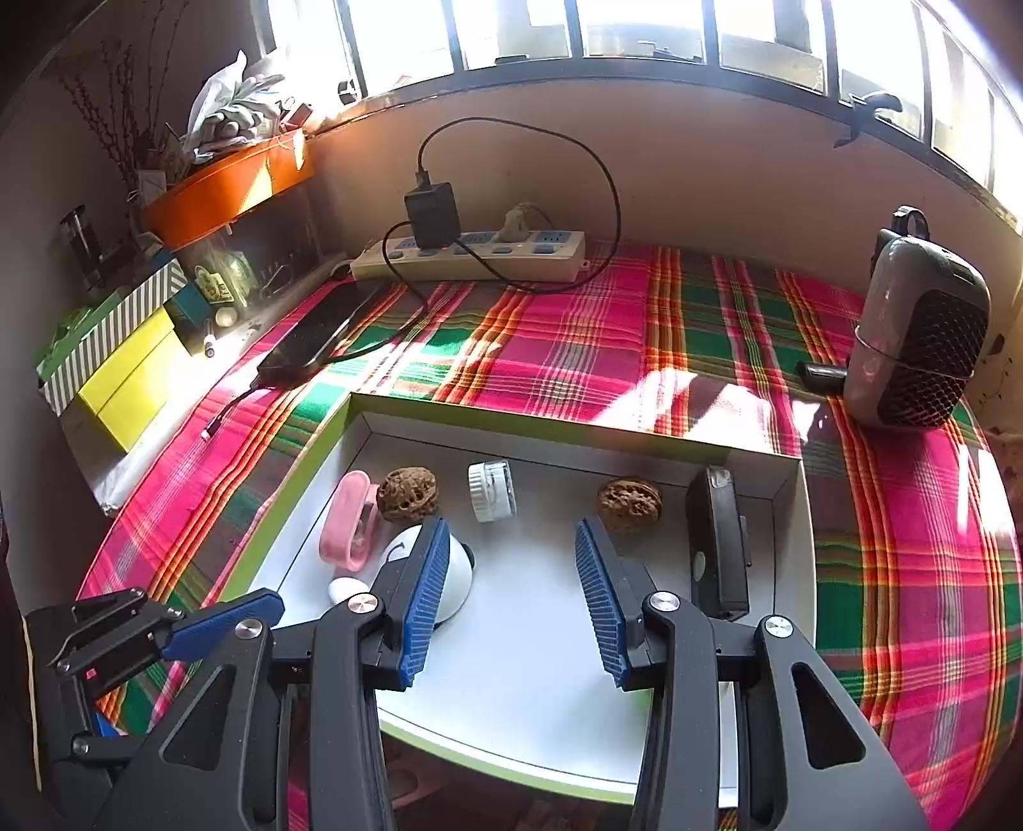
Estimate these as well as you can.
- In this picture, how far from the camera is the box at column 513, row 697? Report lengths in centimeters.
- 13.1 centimeters
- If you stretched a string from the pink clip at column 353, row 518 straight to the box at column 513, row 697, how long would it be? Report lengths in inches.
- 4.2 inches
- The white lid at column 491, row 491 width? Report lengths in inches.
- 0.8 inches
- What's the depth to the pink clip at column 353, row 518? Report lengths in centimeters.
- 16.9 centimeters
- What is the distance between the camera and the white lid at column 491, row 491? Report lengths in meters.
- 0.172 meters
